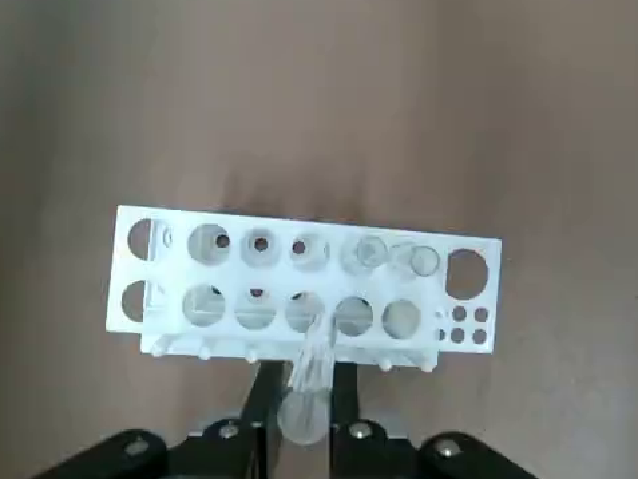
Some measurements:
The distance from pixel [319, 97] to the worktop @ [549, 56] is 7.5 inches.
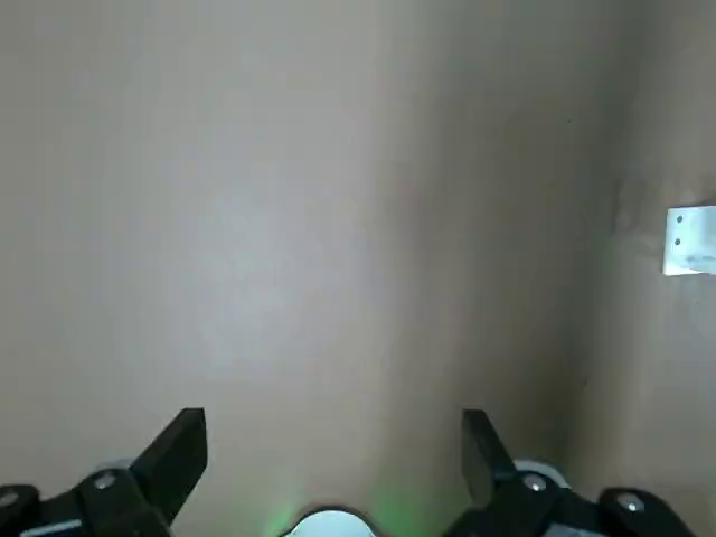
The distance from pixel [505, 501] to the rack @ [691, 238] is 28.1 inches.
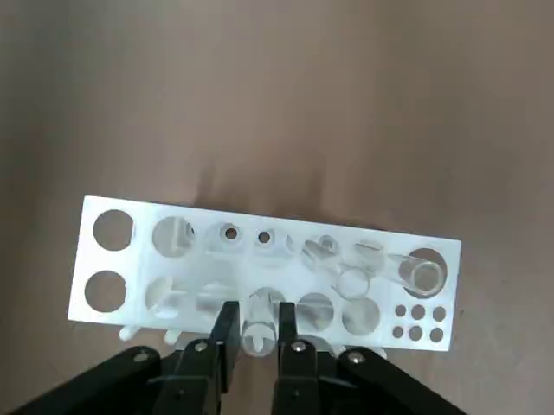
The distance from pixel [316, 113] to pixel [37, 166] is 9.1 inches.
